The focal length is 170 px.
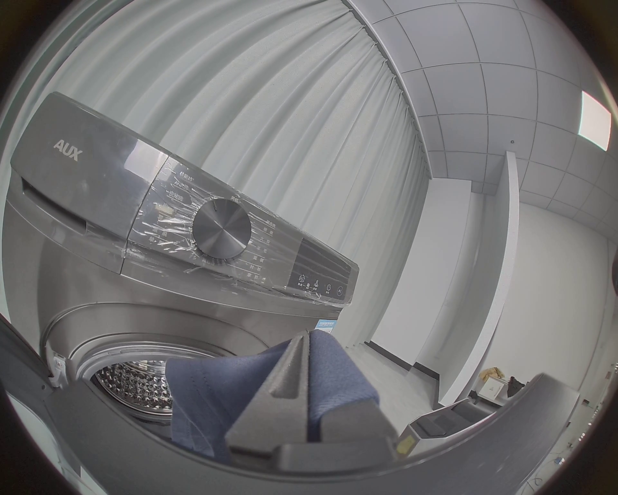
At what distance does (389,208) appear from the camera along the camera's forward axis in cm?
156.9

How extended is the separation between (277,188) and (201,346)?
736mm

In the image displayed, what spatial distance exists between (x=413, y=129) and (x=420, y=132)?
6.92 inches

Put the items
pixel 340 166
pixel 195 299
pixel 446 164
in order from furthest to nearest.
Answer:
1. pixel 446 164
2. pixel 340 166
3. pixel 195 299

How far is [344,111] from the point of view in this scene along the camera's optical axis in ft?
3.061

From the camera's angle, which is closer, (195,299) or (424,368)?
(195,299)

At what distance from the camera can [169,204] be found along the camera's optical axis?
0.412 feet

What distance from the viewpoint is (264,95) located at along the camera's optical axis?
612 millimetres

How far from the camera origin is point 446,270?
6.200 ft

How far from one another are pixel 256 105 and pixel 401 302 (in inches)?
103.74

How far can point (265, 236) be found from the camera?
0.201m

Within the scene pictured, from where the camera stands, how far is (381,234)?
157.2 cm

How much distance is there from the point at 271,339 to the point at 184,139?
2.401ft

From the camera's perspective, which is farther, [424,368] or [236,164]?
[424,368]

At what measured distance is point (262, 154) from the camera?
27.54 inches

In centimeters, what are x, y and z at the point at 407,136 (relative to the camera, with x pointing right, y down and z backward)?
(118.1, -131.0, -158.8)

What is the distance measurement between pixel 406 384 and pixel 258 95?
2.693m

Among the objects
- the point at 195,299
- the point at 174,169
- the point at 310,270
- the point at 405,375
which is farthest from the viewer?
the point at 405,375

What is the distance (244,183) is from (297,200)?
29.9 centimetres

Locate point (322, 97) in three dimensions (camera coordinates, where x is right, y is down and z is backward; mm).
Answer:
(91, -904, -805)

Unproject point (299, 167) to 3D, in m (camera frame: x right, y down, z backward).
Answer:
(-0.044, -0.420, -0.837)

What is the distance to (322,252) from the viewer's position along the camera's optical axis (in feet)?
0.901

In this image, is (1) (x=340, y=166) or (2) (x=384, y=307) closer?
(1) (x=340, y=166)
